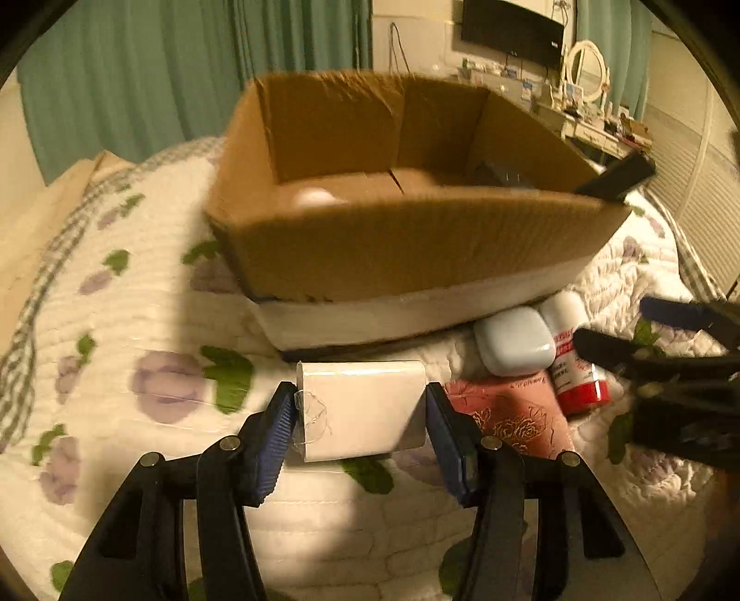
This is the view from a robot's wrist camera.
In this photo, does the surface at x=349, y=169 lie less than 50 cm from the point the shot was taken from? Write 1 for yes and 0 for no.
1
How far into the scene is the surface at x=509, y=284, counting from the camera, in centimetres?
13.2 cm
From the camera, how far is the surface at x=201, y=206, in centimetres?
23.1 cm
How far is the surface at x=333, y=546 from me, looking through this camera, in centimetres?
9.4 cm
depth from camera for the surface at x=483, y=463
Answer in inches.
2.8 in
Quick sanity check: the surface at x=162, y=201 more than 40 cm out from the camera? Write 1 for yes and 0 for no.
0
